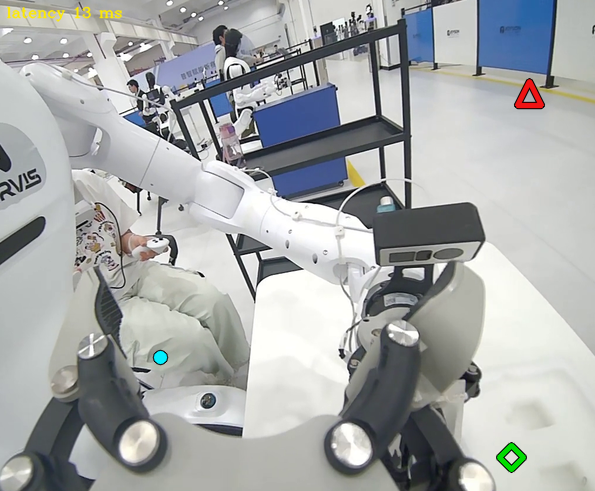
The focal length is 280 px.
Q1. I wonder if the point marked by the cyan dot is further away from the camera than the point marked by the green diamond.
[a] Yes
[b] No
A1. a

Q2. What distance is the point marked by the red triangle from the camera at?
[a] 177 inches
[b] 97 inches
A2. b

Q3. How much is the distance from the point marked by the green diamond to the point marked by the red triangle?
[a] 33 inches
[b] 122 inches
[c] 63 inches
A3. b

